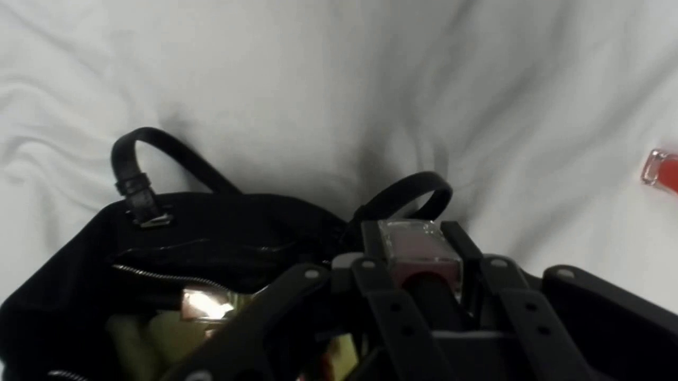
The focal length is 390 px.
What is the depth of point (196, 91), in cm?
29.6
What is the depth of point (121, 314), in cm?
32.3
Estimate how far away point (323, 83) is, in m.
0.289
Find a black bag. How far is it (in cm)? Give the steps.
Pixel: (168, 241)
Edges: (147, 127), (230, 289)
Span in pixels = sqrt((230 - 147)^2 + (289 - 127)^2) = 182 px
True span: about 12.6 cm
Distance = focal length * true span / span in pixels = 390 * 12.6 / 182 = 27.0 cm
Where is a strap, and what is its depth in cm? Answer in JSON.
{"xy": [133, 186], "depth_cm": 23.0}
